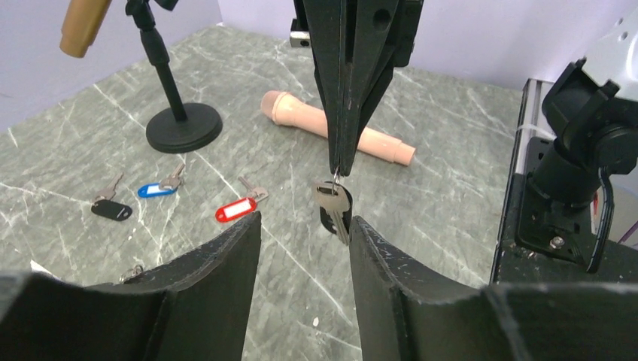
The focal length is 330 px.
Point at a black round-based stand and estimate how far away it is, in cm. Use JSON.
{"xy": [176, 137], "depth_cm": 45.8}
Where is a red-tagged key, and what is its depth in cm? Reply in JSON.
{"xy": [235, 210], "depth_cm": 38.3}
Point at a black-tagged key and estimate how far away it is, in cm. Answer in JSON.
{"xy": [107, 208], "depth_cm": 38.3}
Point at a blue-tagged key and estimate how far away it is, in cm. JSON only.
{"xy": [149, 191], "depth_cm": 40.5}
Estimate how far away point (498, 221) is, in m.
0.369
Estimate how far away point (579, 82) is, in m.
0.302
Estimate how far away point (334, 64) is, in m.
0.161
